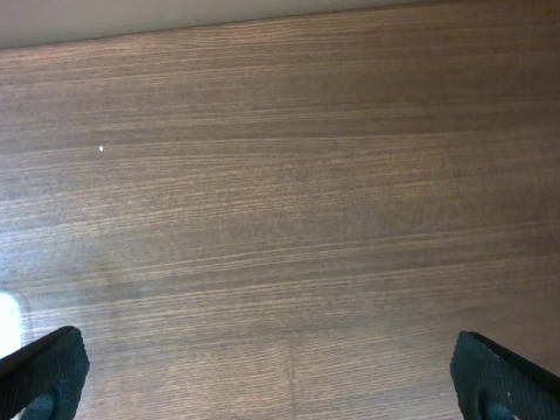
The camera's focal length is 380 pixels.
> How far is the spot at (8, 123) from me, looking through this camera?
31.4 centimetres
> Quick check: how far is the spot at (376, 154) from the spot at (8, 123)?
32.0 centimetres
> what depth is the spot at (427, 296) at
31.5 centimetres
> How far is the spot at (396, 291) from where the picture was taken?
31.4 centimetres
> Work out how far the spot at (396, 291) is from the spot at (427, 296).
2.7 centimetres
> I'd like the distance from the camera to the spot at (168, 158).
32.1 centimetres
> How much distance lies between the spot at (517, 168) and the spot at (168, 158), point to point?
31.3 centimetres
